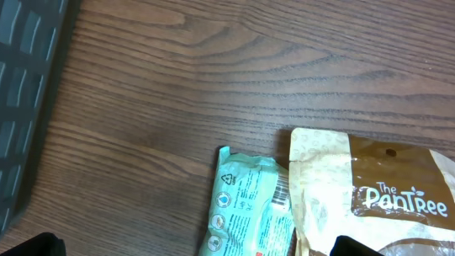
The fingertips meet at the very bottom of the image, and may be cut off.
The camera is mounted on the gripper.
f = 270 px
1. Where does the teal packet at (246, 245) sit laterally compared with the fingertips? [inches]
Right 1.7 inches.
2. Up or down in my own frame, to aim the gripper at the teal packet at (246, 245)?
Down.
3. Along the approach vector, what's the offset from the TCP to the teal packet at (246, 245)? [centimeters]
About 9.8 centimeters.
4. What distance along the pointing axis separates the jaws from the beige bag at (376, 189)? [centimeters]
About 9.5 centimeters.
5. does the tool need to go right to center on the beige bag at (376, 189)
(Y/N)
Y.
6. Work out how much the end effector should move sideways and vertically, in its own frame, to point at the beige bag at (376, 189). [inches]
Right 5.3 inches, then down 1.6 inches.
